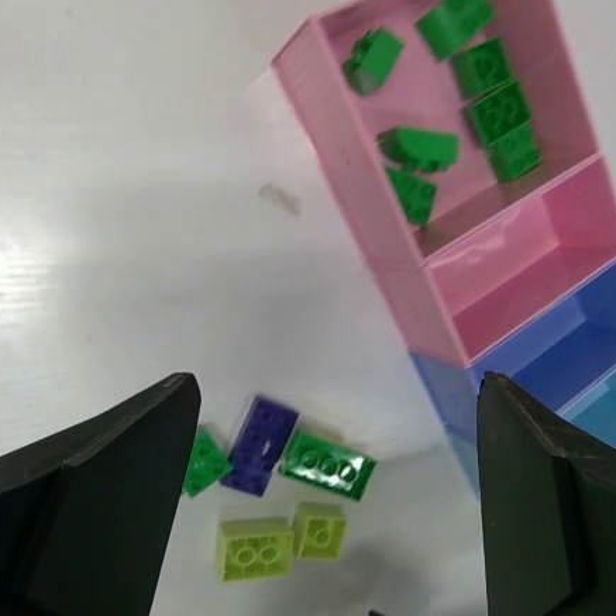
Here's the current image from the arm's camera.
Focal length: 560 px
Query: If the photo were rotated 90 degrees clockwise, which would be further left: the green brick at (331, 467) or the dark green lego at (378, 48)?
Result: The green brick
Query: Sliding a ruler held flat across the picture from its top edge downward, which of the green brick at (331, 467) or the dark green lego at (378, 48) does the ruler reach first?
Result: The dark green lego
